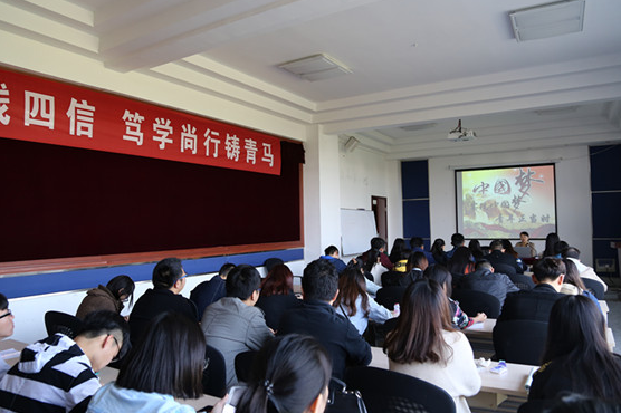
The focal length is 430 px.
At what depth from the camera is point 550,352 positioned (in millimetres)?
1579

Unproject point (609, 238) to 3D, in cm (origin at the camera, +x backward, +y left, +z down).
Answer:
(-871, -597, 64)

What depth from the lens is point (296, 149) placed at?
7163 millimetres

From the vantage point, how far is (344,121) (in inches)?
274

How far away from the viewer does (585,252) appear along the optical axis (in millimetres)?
8856

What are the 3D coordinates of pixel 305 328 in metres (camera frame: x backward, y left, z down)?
(-2.09, 0.02, 0.59)

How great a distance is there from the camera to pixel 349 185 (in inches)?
354

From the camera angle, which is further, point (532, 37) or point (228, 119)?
point (228, 119)

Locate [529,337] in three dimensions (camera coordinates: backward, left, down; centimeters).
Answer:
(-254, -128, 77)

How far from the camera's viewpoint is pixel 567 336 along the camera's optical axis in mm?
1517

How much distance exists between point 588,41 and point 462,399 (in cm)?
454

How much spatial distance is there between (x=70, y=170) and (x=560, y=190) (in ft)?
29.6

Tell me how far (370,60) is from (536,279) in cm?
316

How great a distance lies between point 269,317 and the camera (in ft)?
10.6

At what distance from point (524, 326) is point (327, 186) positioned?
504 centimetres

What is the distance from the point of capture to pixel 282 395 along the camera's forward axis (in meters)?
1.03

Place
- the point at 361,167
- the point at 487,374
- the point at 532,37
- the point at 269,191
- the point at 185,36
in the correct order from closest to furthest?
1. the point at 487,374
2. the point at 185,36
3. the point at 532,37
4. the point at 269,191
5. the point at 361,167

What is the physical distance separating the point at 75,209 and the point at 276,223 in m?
3.25

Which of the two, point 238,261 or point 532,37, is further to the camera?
point 238,261

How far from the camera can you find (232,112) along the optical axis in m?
5.90

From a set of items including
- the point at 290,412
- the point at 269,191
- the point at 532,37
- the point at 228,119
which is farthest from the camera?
the point at 269,191

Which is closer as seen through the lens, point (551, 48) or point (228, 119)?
point (551, 48)

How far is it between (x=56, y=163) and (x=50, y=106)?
55 cm
